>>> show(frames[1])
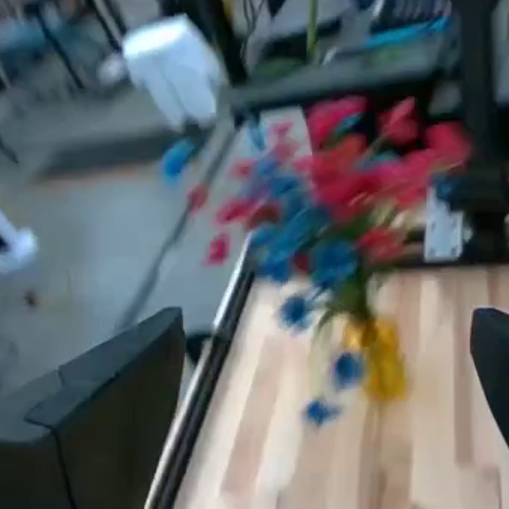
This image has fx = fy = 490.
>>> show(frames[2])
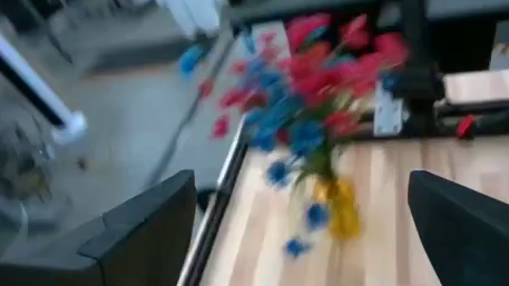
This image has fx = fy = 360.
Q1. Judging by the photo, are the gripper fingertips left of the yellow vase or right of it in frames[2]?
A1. Left

